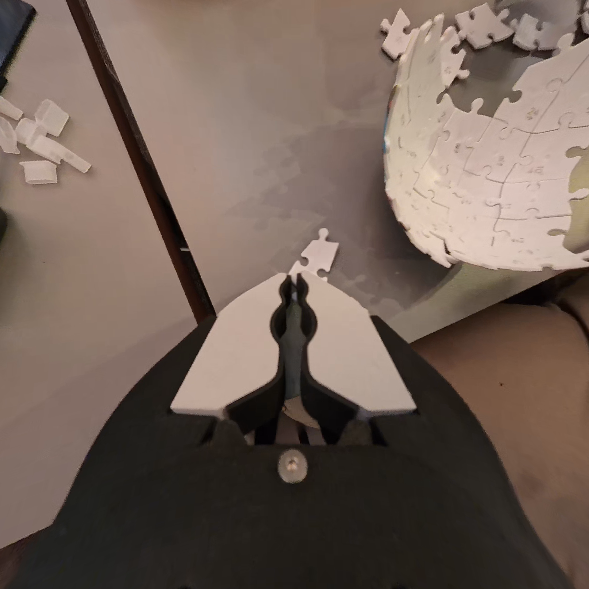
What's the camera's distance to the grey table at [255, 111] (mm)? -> 155 mm.
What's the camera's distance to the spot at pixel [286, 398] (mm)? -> 147 mm.
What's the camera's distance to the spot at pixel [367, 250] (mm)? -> 156 mm.
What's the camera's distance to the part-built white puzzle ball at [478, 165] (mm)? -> 157 mm.
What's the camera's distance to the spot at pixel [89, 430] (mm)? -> 146 mm.
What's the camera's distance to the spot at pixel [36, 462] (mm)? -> 142 mm.
